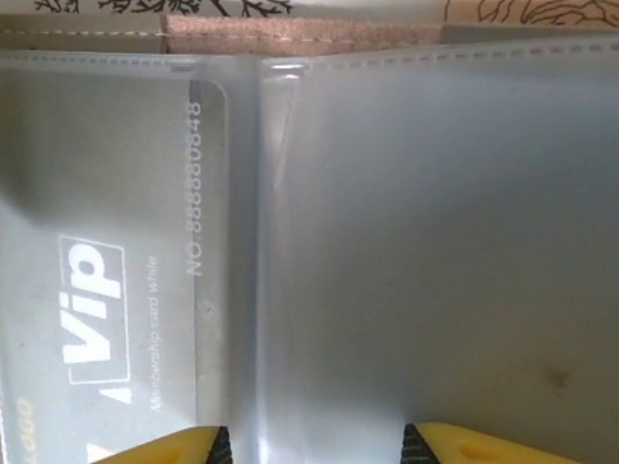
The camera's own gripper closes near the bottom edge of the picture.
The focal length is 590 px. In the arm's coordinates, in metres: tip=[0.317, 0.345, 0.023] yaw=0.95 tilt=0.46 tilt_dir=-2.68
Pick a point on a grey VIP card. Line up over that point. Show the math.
Grey VIP card: at (99, 150)
Spot straight below the gripper: (329, 439)
Error right in the picture ~ -0.040 m
Error up in the picture ~ 0.047 m
Picture right, in the arm's axes = (cos(yaw), sin(yaw)) = (cos(0.95), sin(0.95)) = (0.582, 0.813)
Picture up, in the arm's axes = (-sin(yaw), cos(yaw)) = (-0.813, 0.582)
Move = error right * picture right + error up * picture up = -0.040 * (0.582, 0.813) + 0.047 * (-0.813, 0.582) = (-0.061, -0.005) m
New position = tip + move = (0.317, 0.345) + (-0.061, -0.005) = (0.256, 0.340) m
Length of the move = sqrt((-0.061)**2 + (-0.005)**2) = 0.061 m
Lined up to begin with (within 0.02 m)? 0.061 >= 0.02, so no
